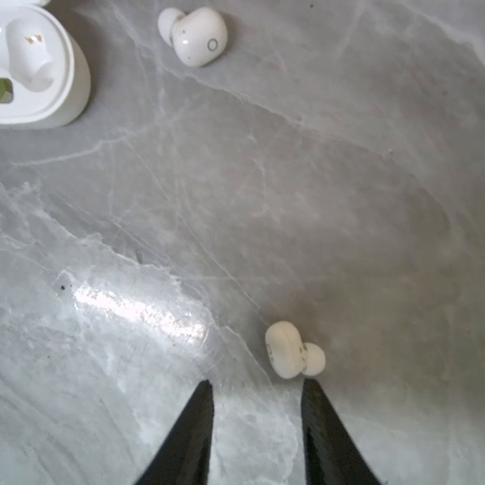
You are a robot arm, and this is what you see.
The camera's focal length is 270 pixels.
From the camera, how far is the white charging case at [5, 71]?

10 cm

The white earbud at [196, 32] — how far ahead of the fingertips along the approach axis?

6 cm

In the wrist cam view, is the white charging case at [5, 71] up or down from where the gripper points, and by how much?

9 cm up

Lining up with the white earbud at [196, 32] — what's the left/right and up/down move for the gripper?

2 cm to the left / 11 cm up

